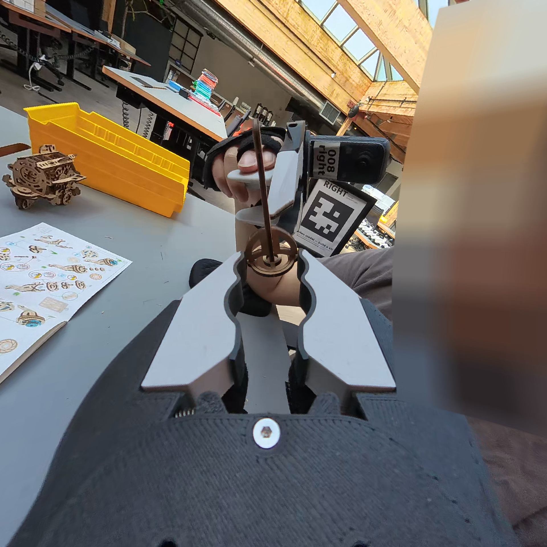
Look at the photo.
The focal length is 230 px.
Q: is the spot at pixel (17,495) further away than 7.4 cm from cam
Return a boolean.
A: true
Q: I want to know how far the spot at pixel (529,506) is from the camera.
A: 20 cm
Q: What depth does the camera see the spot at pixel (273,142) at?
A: 22 cm
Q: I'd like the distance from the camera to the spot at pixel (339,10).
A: 495 cm
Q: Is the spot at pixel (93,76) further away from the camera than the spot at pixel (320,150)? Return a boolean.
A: true
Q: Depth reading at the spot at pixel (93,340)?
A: 28 cm
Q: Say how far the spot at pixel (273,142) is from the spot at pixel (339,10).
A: 744 cm
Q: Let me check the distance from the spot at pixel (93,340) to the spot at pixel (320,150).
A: 35 cm
